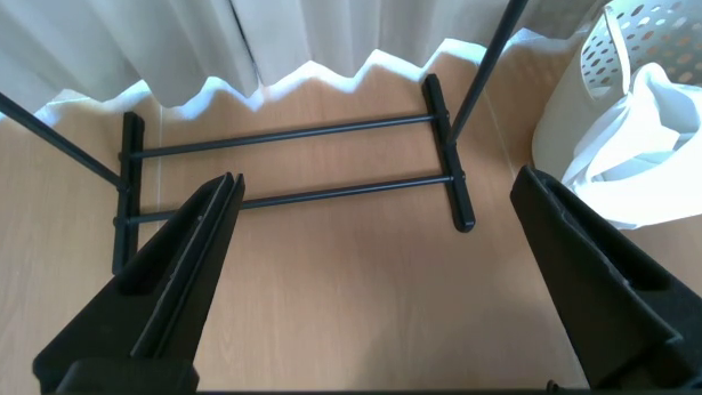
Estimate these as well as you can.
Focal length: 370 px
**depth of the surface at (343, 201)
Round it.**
87cm

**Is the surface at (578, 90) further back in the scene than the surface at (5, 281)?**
no

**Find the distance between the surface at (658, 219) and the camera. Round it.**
57cm

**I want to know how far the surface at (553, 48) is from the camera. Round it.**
102cm

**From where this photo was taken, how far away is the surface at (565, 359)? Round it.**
74cm

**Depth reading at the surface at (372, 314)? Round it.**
78cm

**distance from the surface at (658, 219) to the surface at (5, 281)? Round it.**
126cm

